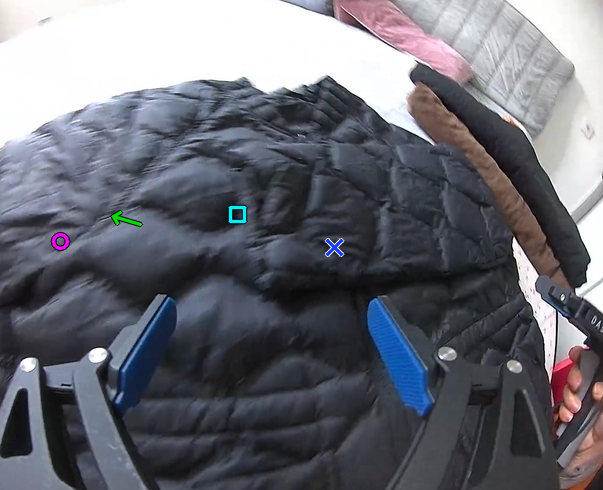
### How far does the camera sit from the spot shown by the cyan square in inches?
about 7.3 in

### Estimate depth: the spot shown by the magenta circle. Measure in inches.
about 5.1 in

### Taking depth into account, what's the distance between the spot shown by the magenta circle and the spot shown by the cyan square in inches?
about 5.1 in

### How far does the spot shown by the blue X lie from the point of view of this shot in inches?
about 7.8 in

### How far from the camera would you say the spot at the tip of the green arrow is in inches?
about 6.2 in

